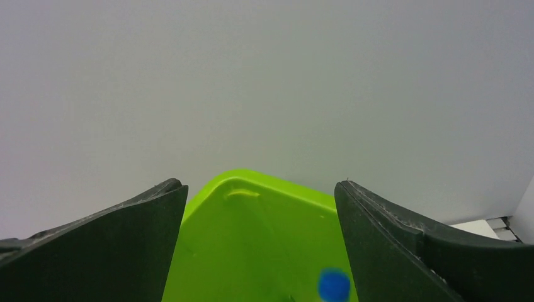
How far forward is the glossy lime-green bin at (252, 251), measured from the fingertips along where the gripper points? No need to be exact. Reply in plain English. The forward offset of the glossy lime-green bin at (252, 251) from the gripper's fingertips along the tool axis is 7 centimetres.
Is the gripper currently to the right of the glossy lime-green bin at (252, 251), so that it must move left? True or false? True.
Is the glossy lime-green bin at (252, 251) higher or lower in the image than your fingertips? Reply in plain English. The glossy lime-green bin at (252, 251) is lower in the image.
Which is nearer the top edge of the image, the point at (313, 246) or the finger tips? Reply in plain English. The finger tips are closer to the top edge than the point at (313, 246).
